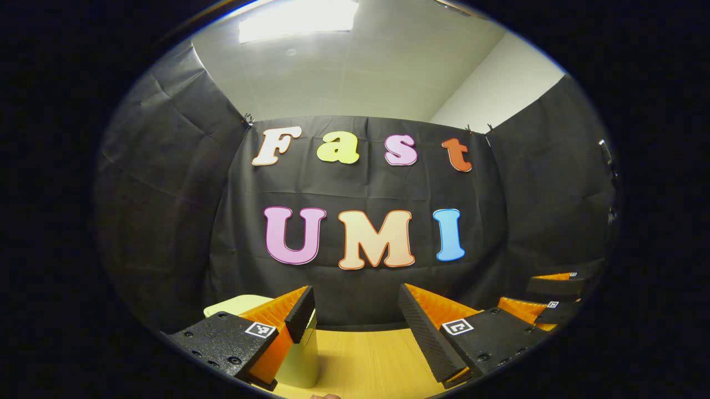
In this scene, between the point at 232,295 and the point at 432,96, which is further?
the point at 432,96

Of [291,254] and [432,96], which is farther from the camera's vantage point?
[432,96]

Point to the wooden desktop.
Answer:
(378, 360)

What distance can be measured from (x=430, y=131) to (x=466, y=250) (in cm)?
79.6

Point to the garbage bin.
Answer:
[297,355]

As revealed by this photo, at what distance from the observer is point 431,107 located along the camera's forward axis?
72.30 inches

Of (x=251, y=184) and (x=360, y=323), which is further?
(x=251, y=184)

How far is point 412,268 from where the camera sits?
2.237 feet

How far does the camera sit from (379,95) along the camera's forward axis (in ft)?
5.758

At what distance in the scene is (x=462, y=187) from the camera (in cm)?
78.2

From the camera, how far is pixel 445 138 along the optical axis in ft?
2.977

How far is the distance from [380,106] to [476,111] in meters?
1.206

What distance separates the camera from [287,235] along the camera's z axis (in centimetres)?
72.4

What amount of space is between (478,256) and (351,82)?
2.150 metres

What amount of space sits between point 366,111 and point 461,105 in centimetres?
121.2

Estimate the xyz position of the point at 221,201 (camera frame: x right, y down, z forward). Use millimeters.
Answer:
(-715, 7, 738)

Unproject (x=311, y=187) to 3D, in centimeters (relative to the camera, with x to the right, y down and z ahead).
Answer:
(-20.4, -7.4, 80.3)

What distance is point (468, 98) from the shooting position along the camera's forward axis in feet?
4.076

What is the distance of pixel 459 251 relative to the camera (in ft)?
2.223
